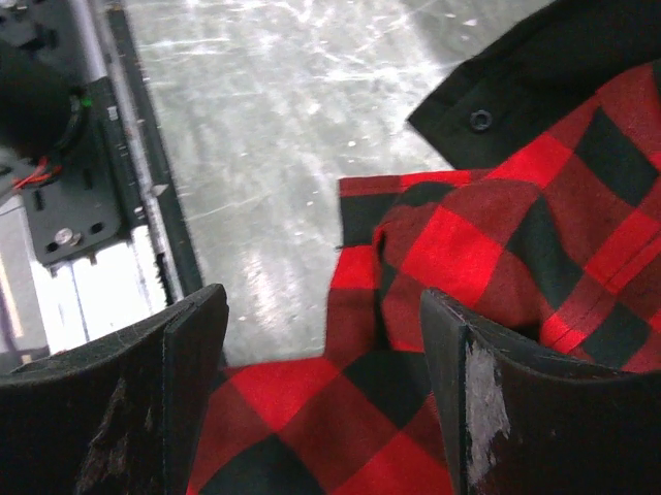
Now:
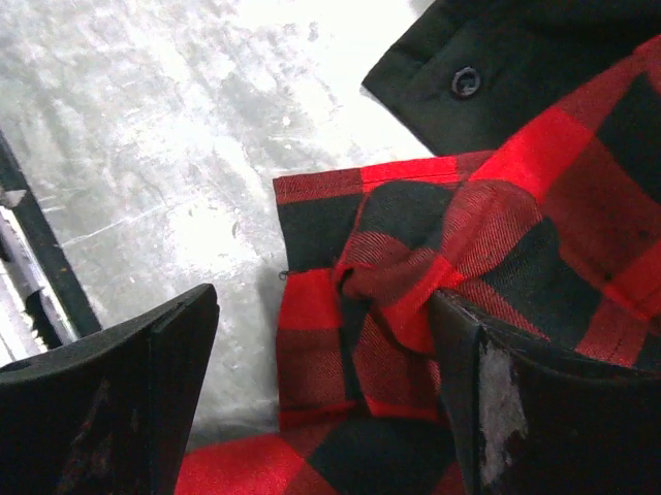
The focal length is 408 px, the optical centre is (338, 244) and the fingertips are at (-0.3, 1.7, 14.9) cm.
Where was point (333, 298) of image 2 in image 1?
[372, 267]
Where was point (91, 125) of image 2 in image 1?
[220, 141]
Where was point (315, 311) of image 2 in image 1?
[358, 276]
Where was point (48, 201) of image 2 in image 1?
[183, 189]
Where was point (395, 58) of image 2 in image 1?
[429, 103]
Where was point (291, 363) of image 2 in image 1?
[337, 315]
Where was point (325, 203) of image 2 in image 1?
[372, 198]
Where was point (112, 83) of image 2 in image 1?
[239, 114]
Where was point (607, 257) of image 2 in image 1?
[584, 243]
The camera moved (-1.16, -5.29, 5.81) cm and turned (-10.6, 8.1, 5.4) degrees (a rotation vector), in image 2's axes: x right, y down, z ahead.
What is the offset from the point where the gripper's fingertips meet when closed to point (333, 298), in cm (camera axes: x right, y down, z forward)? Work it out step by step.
In image 1: (372, 267)
Lens distortion: small
With the camera's turn undone = (372, 267) rotated by (10.6, -8.1, -5.4) degrees = (313, 191)
Shift in y = 191 - 298 = -107 px
Pixels from centre = 191 - 244 = -53 px
Depth = (focal length × move down - pixels from centre × move ahead) / shift = (408 × (-5.29) - (-53) × 5.81) / (-107) = (-2158.32 - (-307.93)) / (-107) = -1850.39 / (-107) = 17.3 cm
Right of the camera = (x - centre x) × depth / focal length = (333 - 338) × 17.3 / 408 = -0.2 cm
Down from the camera = (y - centre y) × depth / focal length = (298 - 244) × 17.3 / 408 = 2.3 cm
Offset = (right, down, depth) - fingertips = (-0.2, 2.3, 17.3) - (-0.3, 1.7, 14.9) = (0.1, 0.6, 2.4) cm
Would the fingertips close on that exact spot? no
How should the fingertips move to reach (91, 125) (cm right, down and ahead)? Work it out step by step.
In image 1: (220, 141)
Lens distortion: small
With the camera's turn undone = (220, 141) rotated by (10.6, -8.1, -5.4) degrees = (129, 63)
Shift in y = 63 - 125 = -62 px
Pixels from centre = 63 - 244 = -181 px
Depth = (focal length × move down - pixels from centre × move ahead) / shift = (408 × (-5.29) - (-181) × 5.81) / (-62) = (-2158.32 - (-1051.61)) / (-62) = -1106.71 / (-62) = 17.9 cm
Right of the camera ≈ -11.0 cm
Down from the camera ≈ -5.3 cm
Offset = (right, down, depth) - fingertips = (-11.0, -5.3, 17.9) - (-0.3, 1.7, 14.9) = (-10.7, -7.0, 3.0) cm
Would the fingertips close on that exact spot? no
